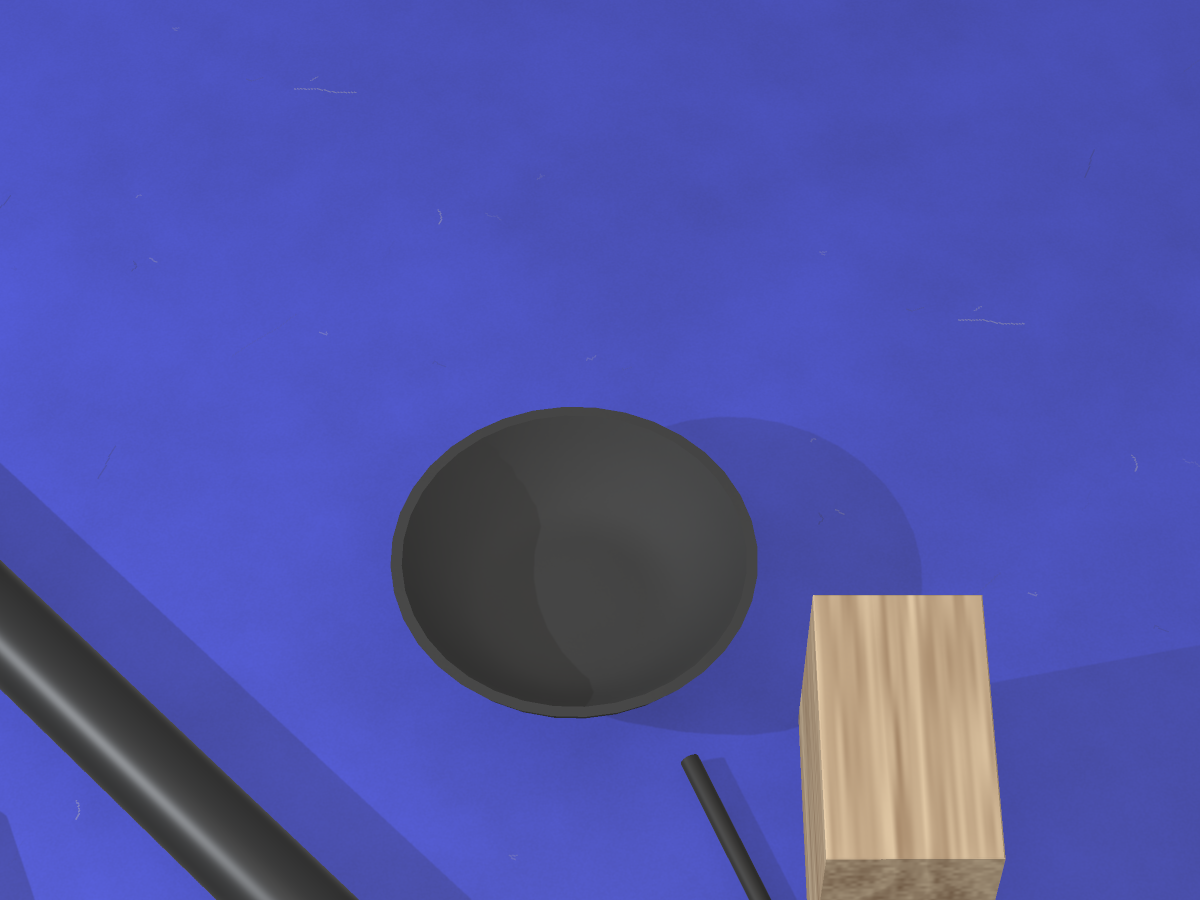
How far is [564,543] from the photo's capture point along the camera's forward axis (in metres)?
0.828

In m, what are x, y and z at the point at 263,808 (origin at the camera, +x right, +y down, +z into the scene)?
(-0.088, 0.094, 0.786)

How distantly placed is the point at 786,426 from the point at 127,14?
257 millimetres

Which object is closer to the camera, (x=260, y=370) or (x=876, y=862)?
(x=876, y=862)

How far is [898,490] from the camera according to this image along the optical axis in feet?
2.766

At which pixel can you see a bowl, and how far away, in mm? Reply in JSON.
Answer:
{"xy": [574, 562], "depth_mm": 824}

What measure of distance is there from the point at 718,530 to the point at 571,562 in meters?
0.042

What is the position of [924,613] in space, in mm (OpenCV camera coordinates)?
(81, 41, 747)

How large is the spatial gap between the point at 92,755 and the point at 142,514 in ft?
0.295

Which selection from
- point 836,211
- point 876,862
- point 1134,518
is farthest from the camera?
point 836,211

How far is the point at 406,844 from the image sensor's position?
30.70 inches

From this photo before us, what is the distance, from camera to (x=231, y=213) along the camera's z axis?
89.9 cm

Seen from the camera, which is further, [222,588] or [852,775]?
[222,588]

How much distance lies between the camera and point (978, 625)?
745mm

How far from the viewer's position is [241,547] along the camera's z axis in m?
0.832

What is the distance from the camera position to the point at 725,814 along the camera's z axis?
30.71 inches

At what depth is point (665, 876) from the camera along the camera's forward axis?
0.775 m

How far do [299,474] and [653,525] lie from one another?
0.335ft
